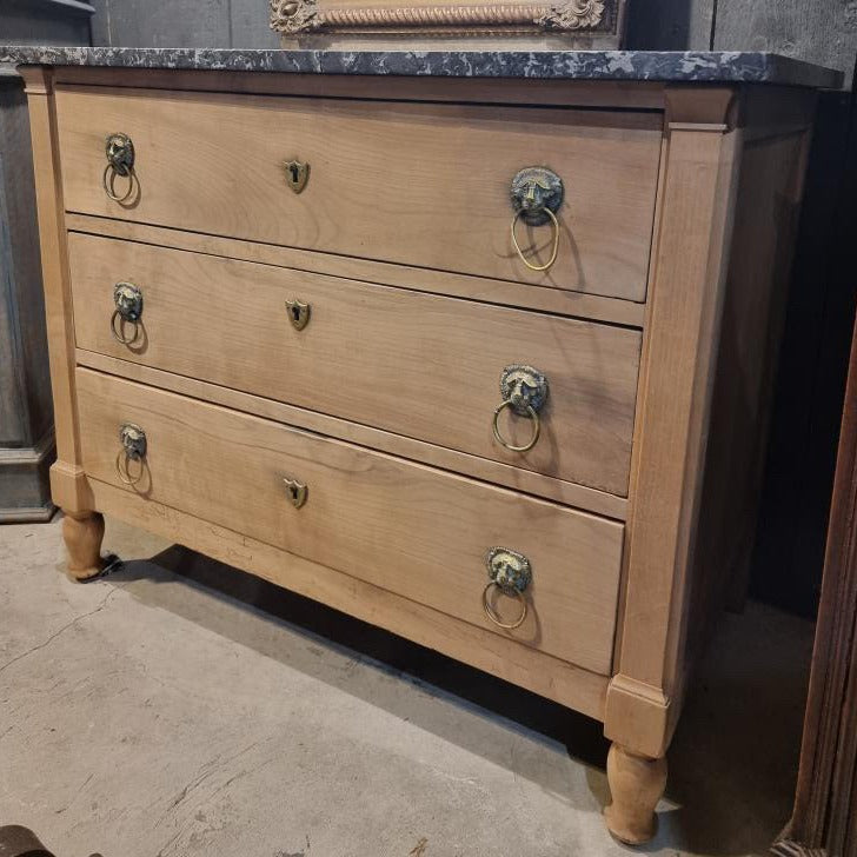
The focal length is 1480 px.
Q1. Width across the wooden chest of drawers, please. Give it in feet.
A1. About 3.7 feet.

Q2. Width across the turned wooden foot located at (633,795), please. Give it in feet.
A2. About 0.2 feet.

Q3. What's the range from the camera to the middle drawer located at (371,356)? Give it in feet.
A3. About 7.2 feet.

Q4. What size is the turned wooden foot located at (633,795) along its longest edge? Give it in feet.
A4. About 0.4 feet.

